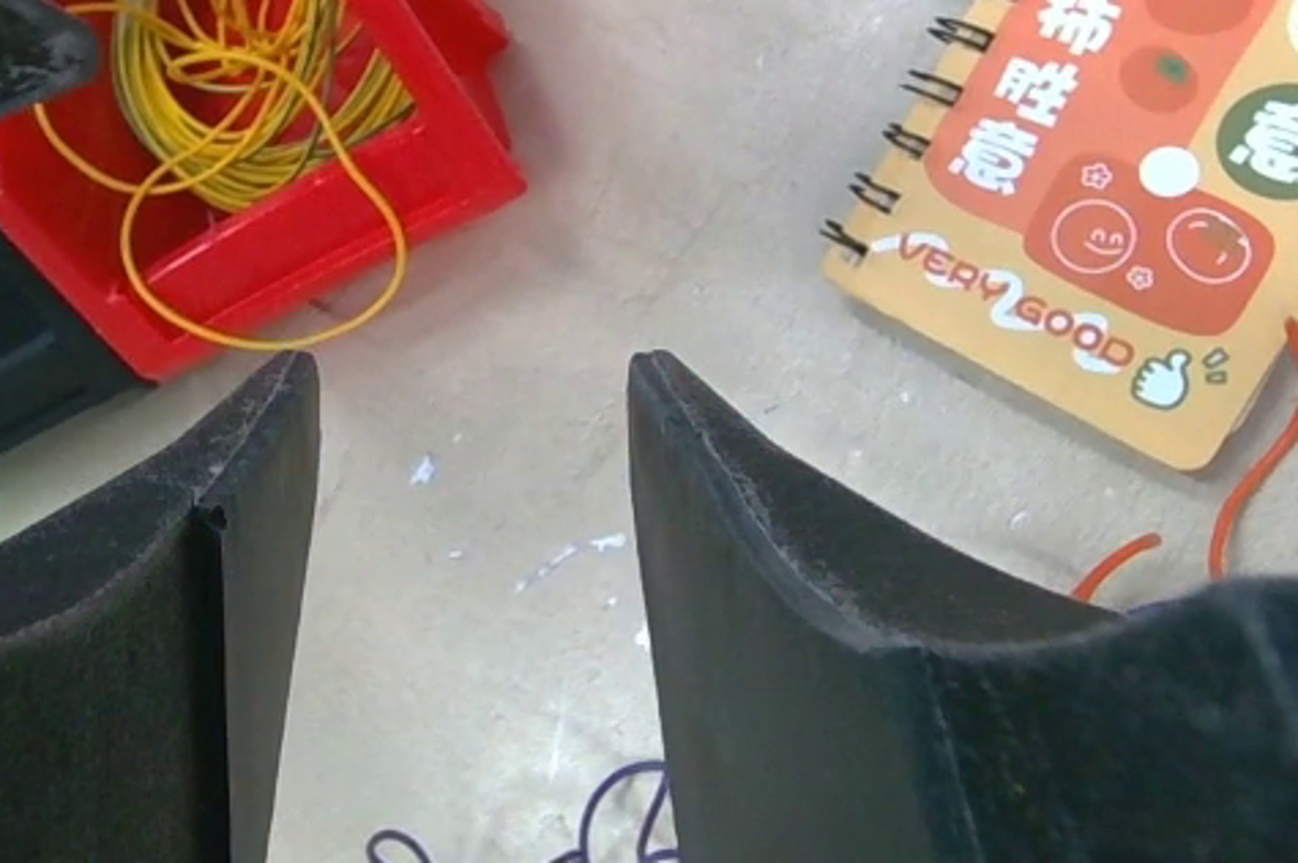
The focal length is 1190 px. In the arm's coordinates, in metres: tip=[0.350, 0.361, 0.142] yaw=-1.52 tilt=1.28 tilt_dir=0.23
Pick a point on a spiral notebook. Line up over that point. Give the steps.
Spiral notebook: pixel (1206, 45)
Where the gripper would land: (789, 495)
Gap right in the picture ~ 0.092 m
Gap up in the picture ~ 0.075 m
Picture right, in the arm's axes = (cos(yaw), sin(yaw)) = (cos(-1.52), sin(-1.52)) = (0.051, -0.999)
Picture up, in the arm's axes = (-sin(yaw), cos(yaw)) = (0.999, 0.051)
Move = gap right * picture right + gap up * picture up = 0.092 * (0.051, -0.999) + 0.075 * (0.999, 0.051) = (0.080, -0.088) m
Target = tip + move = (0.350, 0.361) + (0.080, -0.088) = (0.430, 0.273) m
Distance to move = sqrt(0.080**2 + (-0.088)**2) = 0.119 m
Lined up before the move (within 0.02 m)? 0.119 >= 0.02, so no
